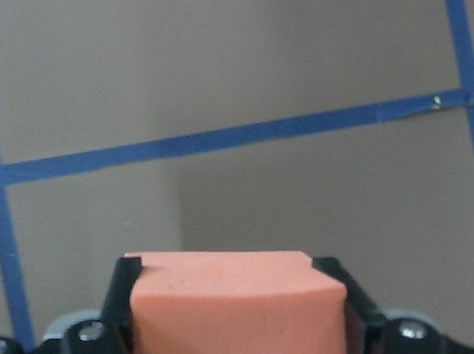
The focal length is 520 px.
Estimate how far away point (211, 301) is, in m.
0.127
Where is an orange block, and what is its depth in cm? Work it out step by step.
Pixel: (239, 333)
Opposite edges: (133, 341), (343, 339)
Size in the image = sqrt((343 - 133)**2 + (341 - 339)**2) = 210 px
Actual size ~ 5.2 cm
Depth = focal length * actual size / size in the image = 520 * 5.2 / 210 = 12.9 cm
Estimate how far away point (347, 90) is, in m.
0.259
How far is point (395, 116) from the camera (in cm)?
25.9
